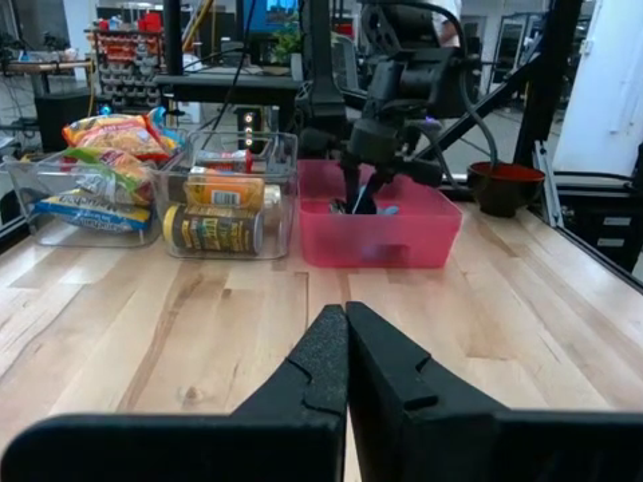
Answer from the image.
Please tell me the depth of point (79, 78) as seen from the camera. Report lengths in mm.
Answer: 4324
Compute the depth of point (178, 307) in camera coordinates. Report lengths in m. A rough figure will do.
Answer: 0.41
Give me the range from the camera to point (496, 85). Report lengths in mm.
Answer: 708
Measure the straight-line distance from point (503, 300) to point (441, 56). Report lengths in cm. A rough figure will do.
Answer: 27
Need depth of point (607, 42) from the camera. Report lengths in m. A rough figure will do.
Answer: 3.24
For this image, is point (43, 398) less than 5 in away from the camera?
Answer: No.
